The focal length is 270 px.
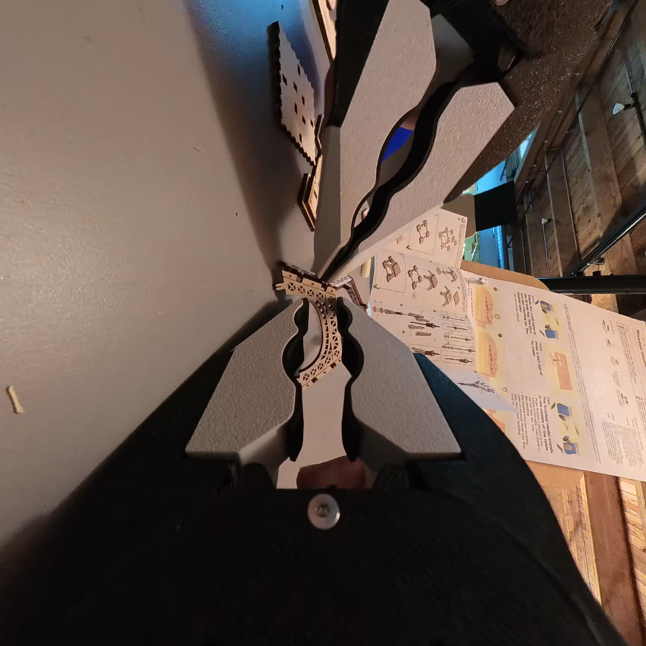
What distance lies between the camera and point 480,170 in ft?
0.383

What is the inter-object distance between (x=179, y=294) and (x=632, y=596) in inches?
250.16

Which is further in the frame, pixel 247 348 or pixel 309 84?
pixel 309 84

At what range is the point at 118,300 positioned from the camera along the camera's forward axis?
65 mm

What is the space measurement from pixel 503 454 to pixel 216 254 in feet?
0.337

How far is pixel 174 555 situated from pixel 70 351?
4.5 centimetres

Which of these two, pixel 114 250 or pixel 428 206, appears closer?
pixel 114 250

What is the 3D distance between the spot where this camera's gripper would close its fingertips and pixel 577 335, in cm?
54.0

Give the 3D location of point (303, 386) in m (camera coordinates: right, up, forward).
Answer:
(-0.011, -0.034, 0.148)

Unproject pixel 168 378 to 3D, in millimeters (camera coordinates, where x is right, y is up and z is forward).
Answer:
(-45, -16, 79)

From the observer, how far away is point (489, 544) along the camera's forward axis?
0.046 meters

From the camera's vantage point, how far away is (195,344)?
8.8 cm

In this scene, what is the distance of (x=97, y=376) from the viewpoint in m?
0.061

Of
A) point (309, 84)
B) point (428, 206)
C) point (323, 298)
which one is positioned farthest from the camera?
point (309, 84)

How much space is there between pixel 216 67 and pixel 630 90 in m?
6.128

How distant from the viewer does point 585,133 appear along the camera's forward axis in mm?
4228

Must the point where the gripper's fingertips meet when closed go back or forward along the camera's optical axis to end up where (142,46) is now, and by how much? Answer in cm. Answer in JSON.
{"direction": "back", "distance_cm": 8.2}

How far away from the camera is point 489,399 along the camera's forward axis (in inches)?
12.63

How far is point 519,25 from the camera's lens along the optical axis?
9.1 cm

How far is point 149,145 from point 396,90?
0.085 meters

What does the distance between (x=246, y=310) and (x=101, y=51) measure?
0.079 meters

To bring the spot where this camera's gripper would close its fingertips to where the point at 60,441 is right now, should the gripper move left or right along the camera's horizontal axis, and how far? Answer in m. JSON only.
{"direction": "left", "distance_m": 0.054}

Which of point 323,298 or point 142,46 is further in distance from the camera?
point 323,298

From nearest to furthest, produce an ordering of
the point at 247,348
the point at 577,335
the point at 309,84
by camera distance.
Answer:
the point at 247,348
the point at 309,84
the point at 577,335

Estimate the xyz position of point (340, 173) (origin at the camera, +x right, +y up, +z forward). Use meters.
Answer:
(0.007, 0.060, 0.108)

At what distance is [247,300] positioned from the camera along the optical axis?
0.375ft

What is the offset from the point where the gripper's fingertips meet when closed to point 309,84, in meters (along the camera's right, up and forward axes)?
(-0.008, 0.133, 0.015)
